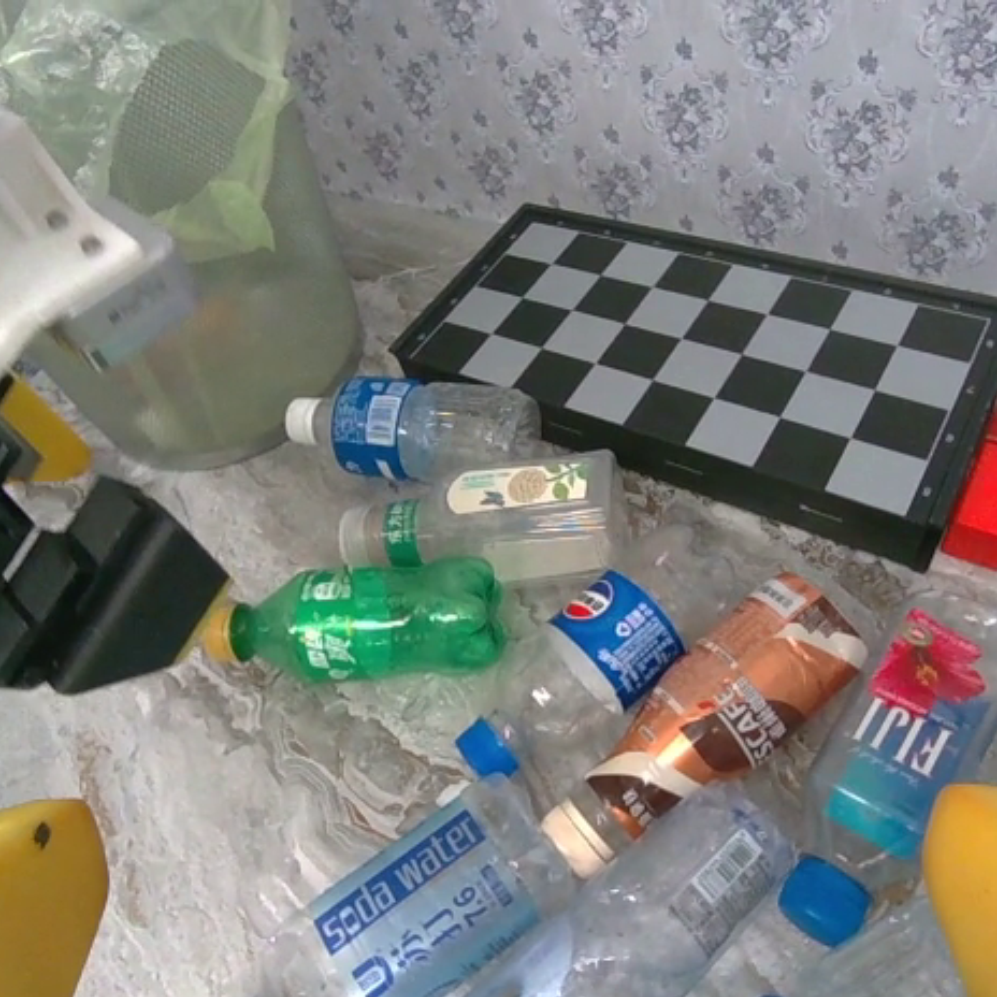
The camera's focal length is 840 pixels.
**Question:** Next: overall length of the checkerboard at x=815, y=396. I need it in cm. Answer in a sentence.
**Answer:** The object referred to as the checkerboard at x=815, y=396 is roughly 35.4 centimeters long.

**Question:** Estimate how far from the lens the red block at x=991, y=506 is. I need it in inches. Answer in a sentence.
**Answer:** In this image, the depth of the red block at x=991, y=506 is roughly 16.8 inches.

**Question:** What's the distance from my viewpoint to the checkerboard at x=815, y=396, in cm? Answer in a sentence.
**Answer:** Seen from the camera, the checkerboard at x=815, y=396 lies at a depth of 47.8 centimeters.

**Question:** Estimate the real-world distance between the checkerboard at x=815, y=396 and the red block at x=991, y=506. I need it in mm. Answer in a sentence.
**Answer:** The 3D distance between the checkerboard at x=815, y=396 and the red block at x=991, y=506 comes to 109 millimeters.

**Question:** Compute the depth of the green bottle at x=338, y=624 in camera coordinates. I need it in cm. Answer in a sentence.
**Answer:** Measured from the camera, the green bottle at x=338, y=624 is 42.0 centimeters away.

